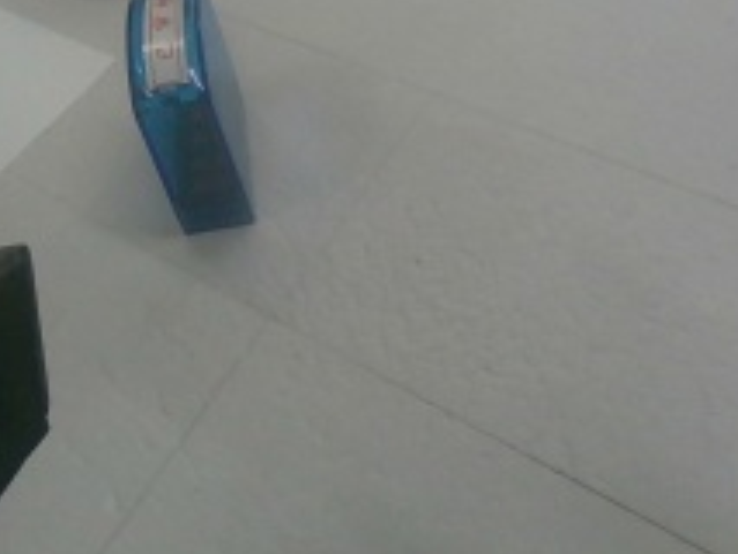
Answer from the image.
Between the small blue block at (x=188, y=102) and the spot at pixel (x=362, y=157), the lens is nearest to the small blue block at (x=188, y=102).
The offset in depth of the spot at pixel (x=417, y=12) relative to the spot at pixel (x=91, y=230) is 4 centimeters.
The photo places the spot at pixel (x=538, y=476) at a depth of 18 centimeters.
The spot at pixel (x=434, y=289) lies at roughly 21 centimeters from the camera.
Relative to the camera, the spot at pixel (x=84, y=344) sits at a depth of 21 centimeters.
The camera sees the spot at pixel (x=576, y=150) at a depth of 23 centimeters.
